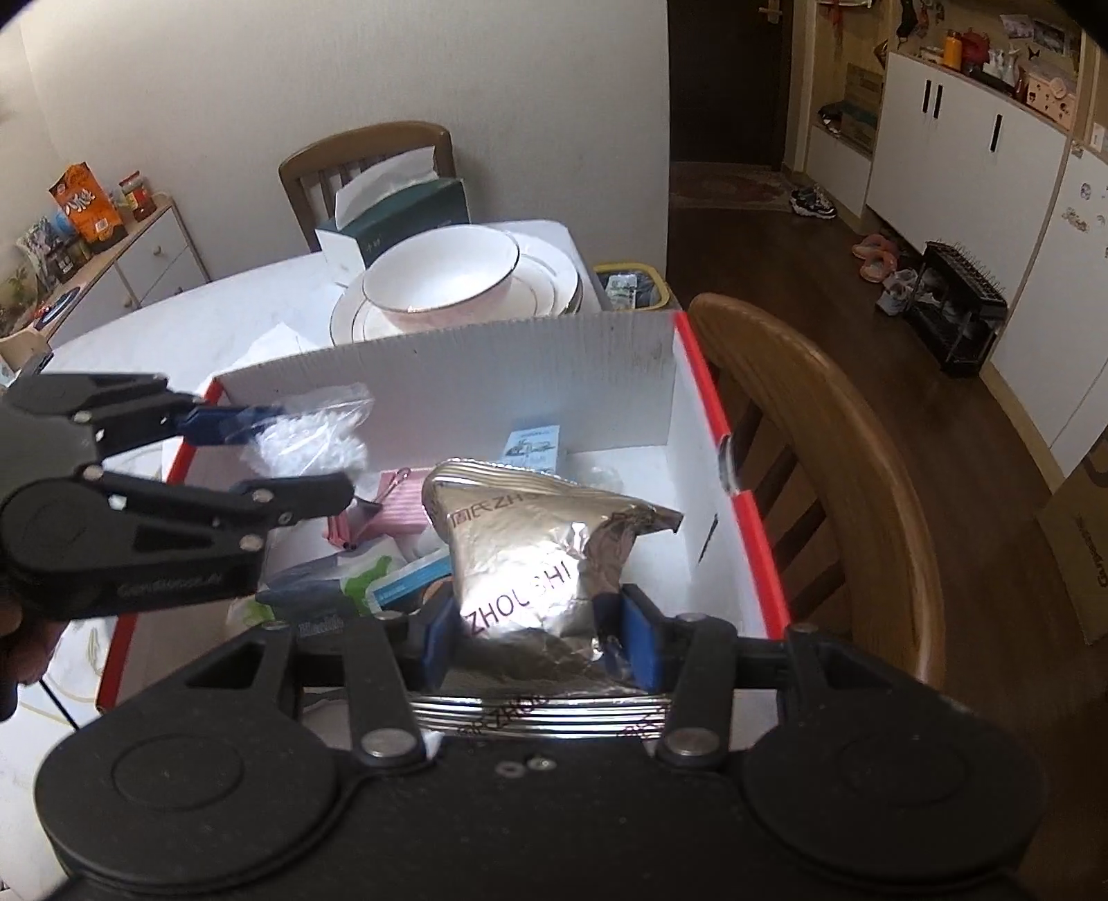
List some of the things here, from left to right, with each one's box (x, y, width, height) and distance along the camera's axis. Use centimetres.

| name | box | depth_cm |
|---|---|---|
| white cardboard box | [98, 313, 689, 396] | 30.1 |
| wooden chair | [278, 121, 178, 130] | 102.4 |
| green tissue box | [316, 178, 154, 108] | 45.6 |
| white plate | [330, 272, 36, 74] | 39.5 |
| white plate | [354, 273, 185, 68] | 37.7 |
| white bowl | [362, 225, 159, 104] | 37.7 |
| small blue box | [499, 425, 61, 50] | 27.1 |
| white plate | [508, 231, 74, 84] | 38.6 |
| white plate | [512, 255, 45, 62] | 40.9 |
| wooden chair | [690, 295, 255, 391] | 31.6 |

